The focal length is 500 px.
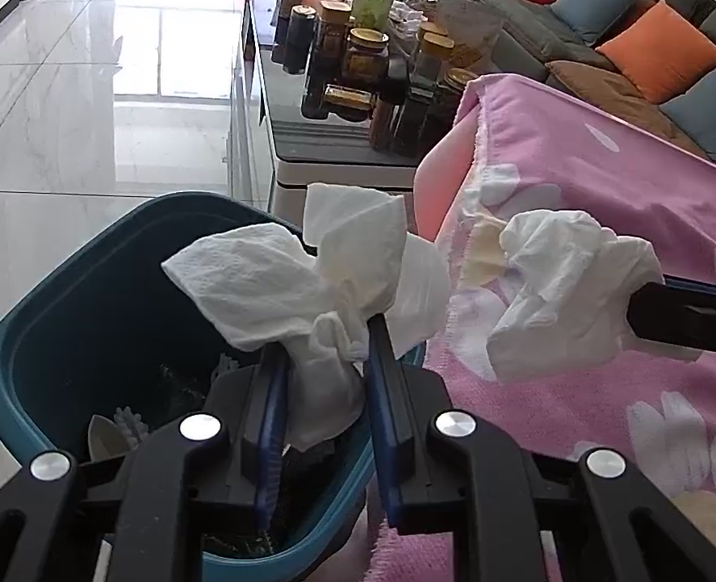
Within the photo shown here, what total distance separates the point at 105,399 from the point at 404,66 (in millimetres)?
909

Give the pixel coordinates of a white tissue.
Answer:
[311,282]

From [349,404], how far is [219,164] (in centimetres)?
143.7

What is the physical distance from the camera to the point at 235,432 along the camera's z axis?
0.086 meters

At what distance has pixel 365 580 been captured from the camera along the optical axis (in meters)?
0.143

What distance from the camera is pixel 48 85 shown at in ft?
4.823

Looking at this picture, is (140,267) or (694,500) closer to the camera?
(694,500)

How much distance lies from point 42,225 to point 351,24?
91.7 cm

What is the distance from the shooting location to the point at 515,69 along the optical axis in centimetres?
180.6

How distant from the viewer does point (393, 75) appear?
0.994 metres

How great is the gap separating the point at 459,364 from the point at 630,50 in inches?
79.93

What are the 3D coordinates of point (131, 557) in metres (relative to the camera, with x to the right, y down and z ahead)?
(-0.028, 0.036, 0.052)

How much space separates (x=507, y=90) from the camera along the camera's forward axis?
384mm

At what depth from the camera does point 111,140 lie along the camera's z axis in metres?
1.366

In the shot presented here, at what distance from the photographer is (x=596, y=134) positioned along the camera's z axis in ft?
1.243

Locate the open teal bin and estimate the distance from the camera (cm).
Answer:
(36, 355), 22.9 cm

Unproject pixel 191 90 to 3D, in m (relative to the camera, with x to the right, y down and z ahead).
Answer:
(-0.617, -0.728, 1.655)

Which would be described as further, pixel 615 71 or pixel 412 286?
pixel 615 71

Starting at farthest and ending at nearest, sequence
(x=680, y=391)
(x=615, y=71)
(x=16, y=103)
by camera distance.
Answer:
(x=615, y=71) > (x=16, y=103) > (x=680, y=391)
